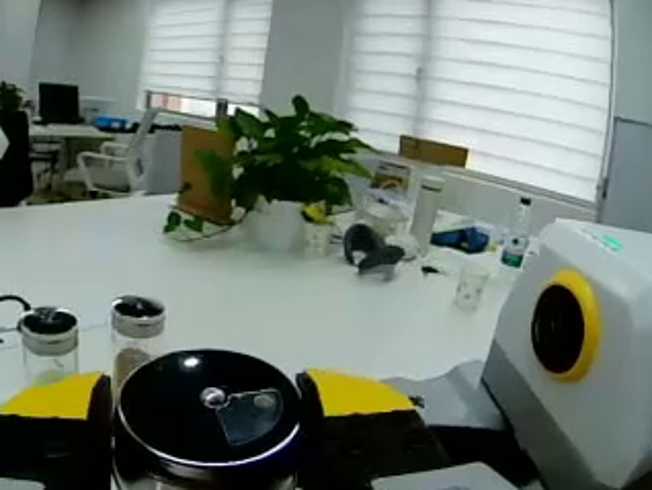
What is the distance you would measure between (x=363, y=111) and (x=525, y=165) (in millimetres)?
1101

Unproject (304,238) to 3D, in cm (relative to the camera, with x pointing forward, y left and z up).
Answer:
(103.5, 5.1, 1.5)

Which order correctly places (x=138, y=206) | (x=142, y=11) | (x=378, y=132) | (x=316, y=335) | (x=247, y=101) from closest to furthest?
1. (x=316, y=335)
2. (x=138, y=206)
3. (x=378, y=132)
4. (x=247, y=101)
5. (x=142, y=11)

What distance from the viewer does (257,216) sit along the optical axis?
1015 millimetres

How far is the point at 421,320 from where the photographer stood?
32.01 inches

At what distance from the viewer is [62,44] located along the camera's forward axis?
4249 millimetres

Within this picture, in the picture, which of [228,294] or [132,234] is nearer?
[228,294]

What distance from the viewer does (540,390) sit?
0.338 feet

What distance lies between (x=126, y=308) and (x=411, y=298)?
0.655 m

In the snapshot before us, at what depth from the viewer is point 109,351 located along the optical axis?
502 mm

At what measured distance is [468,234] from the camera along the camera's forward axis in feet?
4.385

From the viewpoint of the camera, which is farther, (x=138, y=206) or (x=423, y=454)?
(x=138, y=206)

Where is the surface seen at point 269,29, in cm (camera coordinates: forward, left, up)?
(297.5, 37.0, 162.9)

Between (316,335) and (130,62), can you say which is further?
(130,62)

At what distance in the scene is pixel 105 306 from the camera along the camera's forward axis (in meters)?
0.605

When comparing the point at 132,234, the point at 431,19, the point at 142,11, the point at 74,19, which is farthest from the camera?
the point at 74,19

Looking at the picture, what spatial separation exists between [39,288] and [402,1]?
8.551ft

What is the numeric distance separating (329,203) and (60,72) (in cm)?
507.2

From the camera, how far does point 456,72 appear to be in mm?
2331

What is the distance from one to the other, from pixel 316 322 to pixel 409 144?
1.308 metres

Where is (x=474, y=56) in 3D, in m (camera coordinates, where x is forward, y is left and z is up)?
(2.250, -0.927, 1.034)

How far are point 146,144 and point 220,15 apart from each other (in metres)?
1.420

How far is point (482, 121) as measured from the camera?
230.8cm
